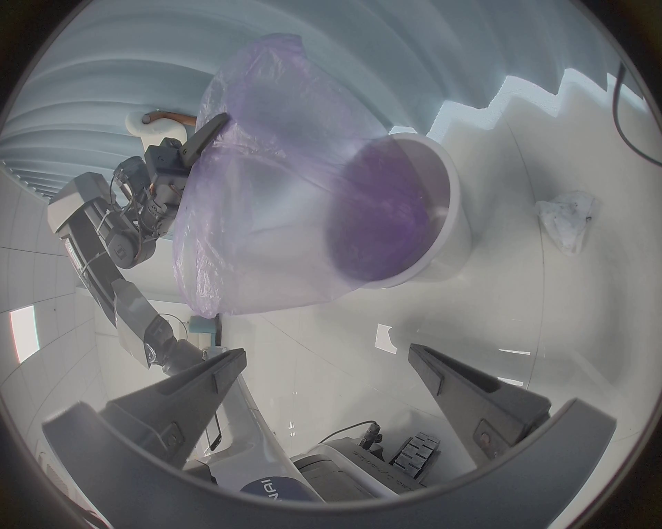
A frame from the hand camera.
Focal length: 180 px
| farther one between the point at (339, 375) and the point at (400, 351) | the point at (339, 375) |
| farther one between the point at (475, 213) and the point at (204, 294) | the point at (475, 213) |
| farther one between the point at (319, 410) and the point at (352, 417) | the point at (319, 410) |
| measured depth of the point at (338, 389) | 54.5 cm |
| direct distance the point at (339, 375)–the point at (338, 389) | 5.3 cm |
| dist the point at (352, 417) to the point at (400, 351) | 29.8 cm |
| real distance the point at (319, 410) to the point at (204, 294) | 70.9 cm |
